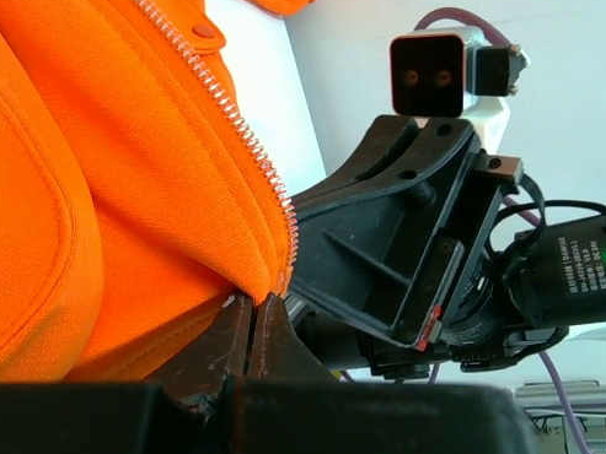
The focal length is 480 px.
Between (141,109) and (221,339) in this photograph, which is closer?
(221,339)

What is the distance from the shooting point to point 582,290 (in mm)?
253

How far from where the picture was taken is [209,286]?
5.51 inches

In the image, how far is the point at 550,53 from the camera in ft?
2.140

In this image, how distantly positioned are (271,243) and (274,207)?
0.034ft

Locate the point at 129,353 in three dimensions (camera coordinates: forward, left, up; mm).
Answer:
(137, 51, -37)

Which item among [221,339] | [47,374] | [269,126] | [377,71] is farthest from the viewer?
[377,71]

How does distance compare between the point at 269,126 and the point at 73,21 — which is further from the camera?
the point at 269,126

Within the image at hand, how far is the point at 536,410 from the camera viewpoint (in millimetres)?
694

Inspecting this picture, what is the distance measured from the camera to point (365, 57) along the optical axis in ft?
2.424

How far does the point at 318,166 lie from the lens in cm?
70.2

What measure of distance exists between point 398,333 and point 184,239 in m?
0.108

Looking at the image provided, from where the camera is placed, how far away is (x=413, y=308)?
204mm

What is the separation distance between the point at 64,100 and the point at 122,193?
0.100ft

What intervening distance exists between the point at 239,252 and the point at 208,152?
2.9 cm

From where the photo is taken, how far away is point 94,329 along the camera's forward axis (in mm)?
134

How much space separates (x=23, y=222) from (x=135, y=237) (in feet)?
0.097

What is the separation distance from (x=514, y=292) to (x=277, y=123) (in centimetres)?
38.9

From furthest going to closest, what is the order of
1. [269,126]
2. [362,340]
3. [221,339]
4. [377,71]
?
1. [377,71]
2. [269,126]
3. [362,340]
4. [221,339]

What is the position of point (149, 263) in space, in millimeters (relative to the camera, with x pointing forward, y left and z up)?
(139, 45, -11)

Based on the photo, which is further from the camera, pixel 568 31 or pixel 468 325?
pixel 568 31

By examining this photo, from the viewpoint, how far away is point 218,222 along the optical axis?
132 millimetres

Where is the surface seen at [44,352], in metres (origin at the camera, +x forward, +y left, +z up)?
(0.120, 0.067, -0.033)
